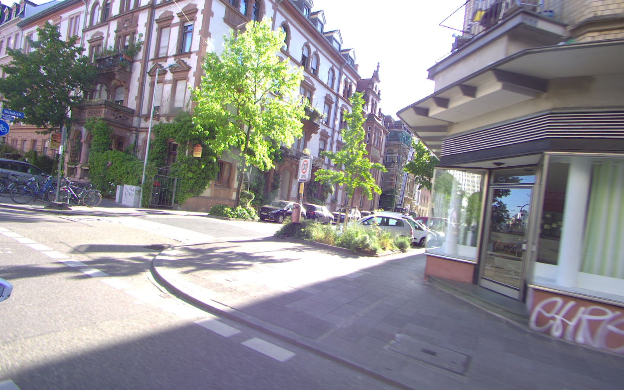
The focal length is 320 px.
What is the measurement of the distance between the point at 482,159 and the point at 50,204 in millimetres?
14185

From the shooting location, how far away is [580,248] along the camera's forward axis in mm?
4906

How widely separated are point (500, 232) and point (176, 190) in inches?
638

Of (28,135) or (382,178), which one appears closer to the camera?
(28,135)

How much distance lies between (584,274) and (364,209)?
37307 mm

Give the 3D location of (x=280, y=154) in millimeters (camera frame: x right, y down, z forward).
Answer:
(-2600, -3777, 25450)

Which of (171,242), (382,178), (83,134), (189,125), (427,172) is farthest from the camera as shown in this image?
(382,178)

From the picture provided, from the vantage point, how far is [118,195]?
17619 millimetres

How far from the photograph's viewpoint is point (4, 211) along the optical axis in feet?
33.7

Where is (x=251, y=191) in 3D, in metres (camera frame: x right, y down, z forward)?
(-4.50, -0.86, 23.27)

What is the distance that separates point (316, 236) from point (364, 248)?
6.79ft

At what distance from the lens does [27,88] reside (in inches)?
815

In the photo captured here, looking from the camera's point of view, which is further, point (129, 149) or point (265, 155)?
point (129, 149)

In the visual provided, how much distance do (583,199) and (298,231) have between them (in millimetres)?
8881

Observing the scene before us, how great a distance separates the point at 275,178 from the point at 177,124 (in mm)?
8984

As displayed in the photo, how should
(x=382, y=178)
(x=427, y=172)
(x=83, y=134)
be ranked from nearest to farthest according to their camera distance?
(x=83, y=134) < (x=427, y=172) < (x=382, y=178)

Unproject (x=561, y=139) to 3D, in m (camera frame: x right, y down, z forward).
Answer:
(3.77, -0.93, 4.88)

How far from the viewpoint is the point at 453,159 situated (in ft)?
23.0

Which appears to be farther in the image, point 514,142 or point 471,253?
point 471,253

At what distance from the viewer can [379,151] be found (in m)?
42.0

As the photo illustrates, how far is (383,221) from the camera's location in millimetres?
15805

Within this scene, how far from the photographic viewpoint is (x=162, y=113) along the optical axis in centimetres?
2023

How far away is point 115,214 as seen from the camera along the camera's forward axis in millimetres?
13427
